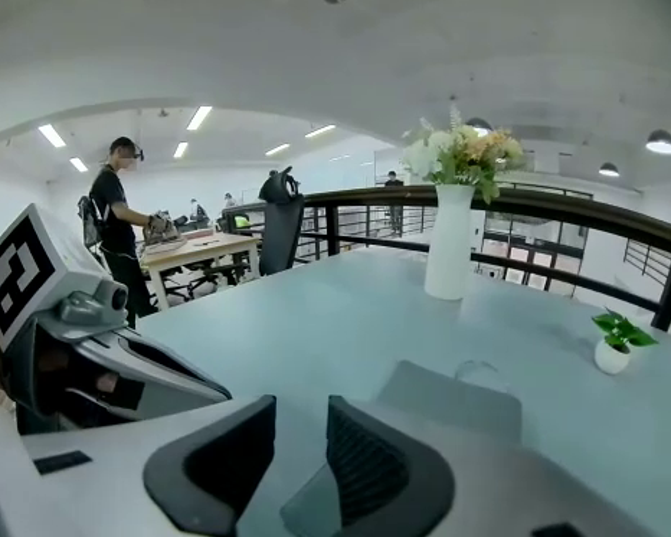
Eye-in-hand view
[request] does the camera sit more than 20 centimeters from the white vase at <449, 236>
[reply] Yes.
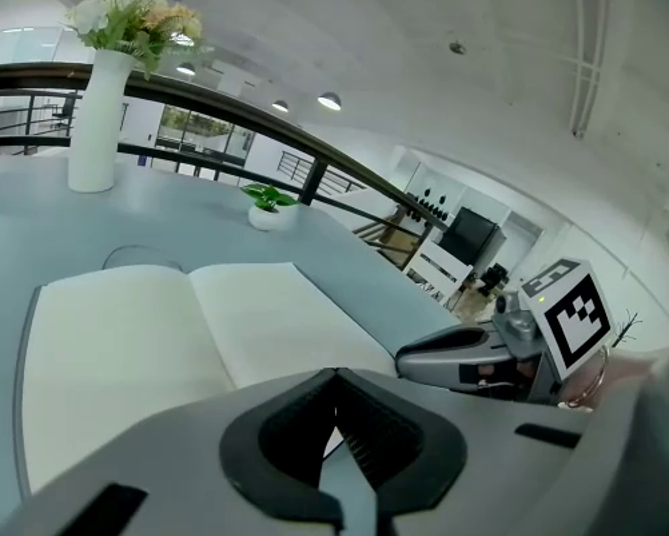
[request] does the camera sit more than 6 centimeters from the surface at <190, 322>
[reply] Yes.
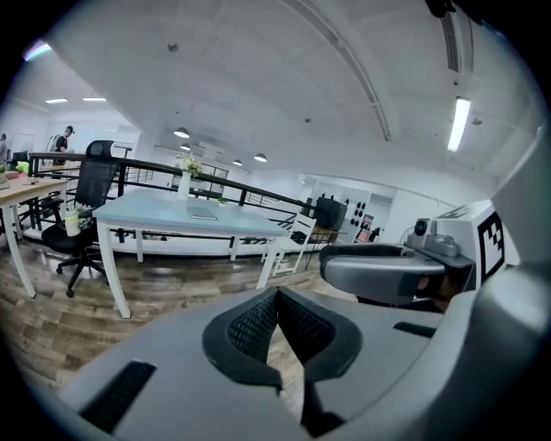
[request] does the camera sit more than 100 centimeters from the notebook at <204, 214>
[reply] No.
